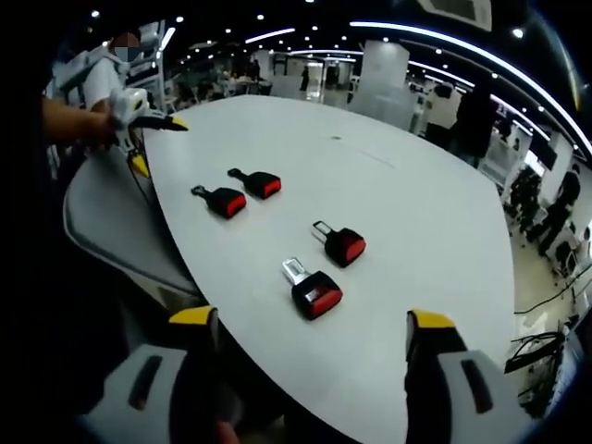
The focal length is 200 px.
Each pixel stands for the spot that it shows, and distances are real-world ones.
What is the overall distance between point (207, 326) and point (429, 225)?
429mm

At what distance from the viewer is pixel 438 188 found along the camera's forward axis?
1.578 feet

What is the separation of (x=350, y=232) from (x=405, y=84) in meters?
4.492

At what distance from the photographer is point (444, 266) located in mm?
281

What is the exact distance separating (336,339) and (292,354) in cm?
5.4

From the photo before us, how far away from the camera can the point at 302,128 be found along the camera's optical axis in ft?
2.446

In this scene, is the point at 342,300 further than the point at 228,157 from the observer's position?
No

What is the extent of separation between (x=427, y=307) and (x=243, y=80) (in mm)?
5697

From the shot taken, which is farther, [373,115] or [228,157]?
[373,115]

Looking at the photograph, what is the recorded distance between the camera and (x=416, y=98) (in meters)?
2.485

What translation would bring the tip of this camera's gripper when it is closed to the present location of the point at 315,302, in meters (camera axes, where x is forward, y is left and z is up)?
(0.085, -0.012, -0.026)

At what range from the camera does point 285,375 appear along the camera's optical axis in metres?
0.168

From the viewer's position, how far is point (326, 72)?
3847 mm

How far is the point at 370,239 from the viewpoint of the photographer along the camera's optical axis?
31.9 cm

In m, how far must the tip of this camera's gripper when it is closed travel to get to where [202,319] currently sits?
0.072

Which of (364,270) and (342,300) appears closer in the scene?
(342,300)

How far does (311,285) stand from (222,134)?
27.94 inches

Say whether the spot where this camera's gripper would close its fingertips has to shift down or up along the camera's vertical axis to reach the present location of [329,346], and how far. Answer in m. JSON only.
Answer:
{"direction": "down", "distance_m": 0.079}

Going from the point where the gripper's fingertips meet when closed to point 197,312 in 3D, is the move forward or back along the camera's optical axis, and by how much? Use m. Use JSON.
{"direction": "back", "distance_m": 0.040}

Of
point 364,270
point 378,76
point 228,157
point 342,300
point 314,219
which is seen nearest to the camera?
point 342,300

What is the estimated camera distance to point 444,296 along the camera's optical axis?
0.238m

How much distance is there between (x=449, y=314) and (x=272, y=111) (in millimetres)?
1187

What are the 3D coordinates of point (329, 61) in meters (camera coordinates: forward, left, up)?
(3.610, -0.707, 4.159)

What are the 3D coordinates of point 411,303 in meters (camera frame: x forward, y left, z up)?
(0.234, -0.158, -0.113)

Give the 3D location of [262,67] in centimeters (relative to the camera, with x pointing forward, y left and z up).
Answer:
(391.8, 106.8, 425.5)

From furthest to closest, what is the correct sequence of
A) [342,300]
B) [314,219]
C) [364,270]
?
[314,219] → [364,270] → [342,300]

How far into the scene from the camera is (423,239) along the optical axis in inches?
12.86
